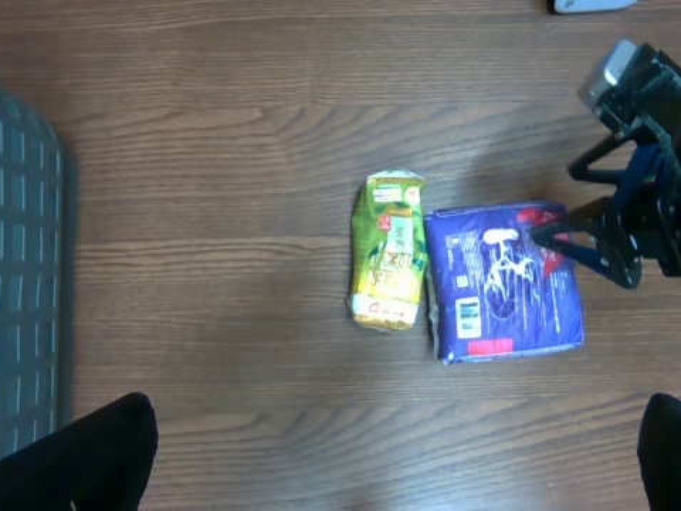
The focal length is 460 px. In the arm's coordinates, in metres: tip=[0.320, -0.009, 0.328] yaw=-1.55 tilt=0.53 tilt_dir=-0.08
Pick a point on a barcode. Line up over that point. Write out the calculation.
Barcode: pixel (467, 304)
Where the gripper would land: (364, 321)
Offset right in the picture ≈ 0.083 m
Offset up in the picture ≈ 0.016 m
Picture right, in the arm's axes = (cos(yaw), sin(yaw)) = (cos(-1.55), sin(-1.55)) = (0.021, -1.000)
Picture up, in the arm's axes = (-sin(yaw), cos(yaw)) = (1.000, 0.021)
Move = offset right × picture right + offset up × picture up = 0.083 × (0.021, -1.000) + 0.016 × (1.000, 0.021) = (0.018, -0.083) m
Goal = tip + move = (0.320, -0.009) + (0.018, -0.083) = (0.338, -0.092) m
Distance to move = √(0.018² + (-0.083)²) = 0.085 m
Lined up before moving (within 0.02 m)? 0.085 ≥ 0.02, so no
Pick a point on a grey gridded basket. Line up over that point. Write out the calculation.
Grey gridded basket: pixel (4, 172)
Where the gripper would land: (364, 321)
Offset right in the picture ≈ -0.262 m
Offset up in the picture ≈ 0.107 m
Picture right, in the arm's axes = (cos(yaw), sin(yaw)) = (cos(-1.55), sin(-1.55)) = (0.021, -1.000)
Picture up, in the arm's axes = (-sin(yaw), cos(yaw)) = (1.000, 0.021)
Move = offset right × picture right + offset up × picture up = -0.262 × (0.021, -1.000) + 0.107 × (1.000, 0.021) = (0.101, 0.264) m
Goal = tip + move = (0.320, -0.009) + (0.101, 0.264) = (0.421, 0.255) m
Distance to move = √(0.101² + 0.264²) = 0.283 m
Lined up before moving (within 0.02 m)? 0.283 ≥ 0.02, so no
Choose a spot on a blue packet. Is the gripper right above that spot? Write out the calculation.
Blue packet: pixel (505, 311)
Where the gripper would land: (364, 321)
Offset right in the picture ≈ 0.114 m
Offset up in the picture ≈ 0.011 m
Picture right, in the arm's axes = (cos(yaw), sin(yaw)) = (cos(-1.55), sin(-1.55)) = (0.021, -1.000)
Picture up, in the arm's axes = (-sin(yaw), cos(yaw)) = (1.000, 0.021)
Move = offset right × picture right + offset up × picture up = 0.114 × (0.021, -1.000) + 0.011 × (1.000, 0.021) = (0.013, -0.114) m
Goal = tip + move = (0.320, -0.009) + (0.013, -0.114) = (0.333, -0.123) m
Distance to move = √(0.013² + (-0.114)²) = 0.115 m
Lined up (within 0.02 m)? 0.115 ≥ 0.02, so no
